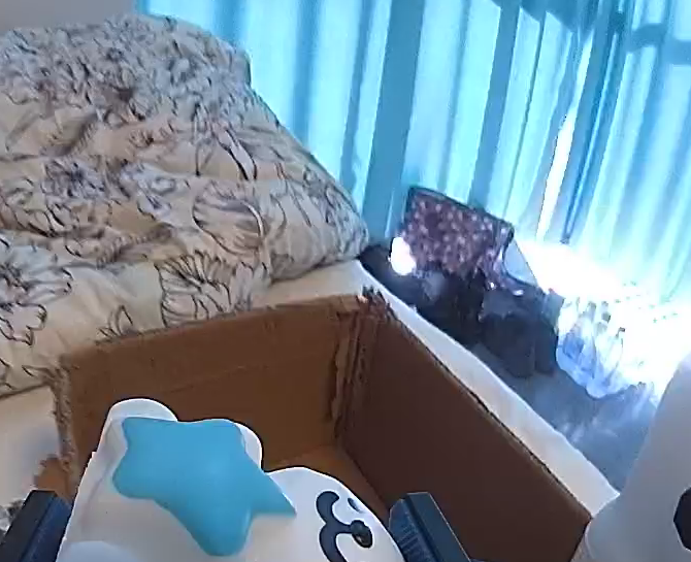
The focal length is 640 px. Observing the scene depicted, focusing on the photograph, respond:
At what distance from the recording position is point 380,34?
66.10 inches

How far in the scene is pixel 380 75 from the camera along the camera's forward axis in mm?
1742

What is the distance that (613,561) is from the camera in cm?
15.8

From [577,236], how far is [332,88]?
1200 mm

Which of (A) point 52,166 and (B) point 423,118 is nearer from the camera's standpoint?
(A) point 52,166

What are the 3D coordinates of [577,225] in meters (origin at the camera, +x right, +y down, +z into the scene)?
(0.896, -0.224, 2.333)

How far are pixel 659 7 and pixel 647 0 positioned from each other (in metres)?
0.053

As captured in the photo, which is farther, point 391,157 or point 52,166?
point 391,157

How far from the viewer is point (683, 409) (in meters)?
0.146

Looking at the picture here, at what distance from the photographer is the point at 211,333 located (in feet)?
1.291

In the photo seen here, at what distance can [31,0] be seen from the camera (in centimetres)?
104.6

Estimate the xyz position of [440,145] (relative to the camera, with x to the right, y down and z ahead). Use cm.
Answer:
(32.0, -44.2, 204.7)

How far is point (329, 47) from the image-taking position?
1.571 meters

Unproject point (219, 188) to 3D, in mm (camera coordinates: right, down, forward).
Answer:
(-130, -98, 653)

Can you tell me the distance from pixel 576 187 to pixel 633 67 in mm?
515

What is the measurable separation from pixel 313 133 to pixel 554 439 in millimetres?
1259

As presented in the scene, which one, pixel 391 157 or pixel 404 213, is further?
pixel 404 213

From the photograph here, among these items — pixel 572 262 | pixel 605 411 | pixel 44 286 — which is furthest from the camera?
pixel 572 262

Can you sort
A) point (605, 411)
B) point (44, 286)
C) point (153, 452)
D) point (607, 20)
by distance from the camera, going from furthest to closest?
point (607, 20) → point (605, 411) → point (44, 286) → point (153, 452)

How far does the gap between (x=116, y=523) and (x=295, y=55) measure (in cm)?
156.9

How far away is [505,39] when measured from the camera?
1.903 meters

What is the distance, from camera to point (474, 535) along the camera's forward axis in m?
0.376

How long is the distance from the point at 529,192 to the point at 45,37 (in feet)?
6.158
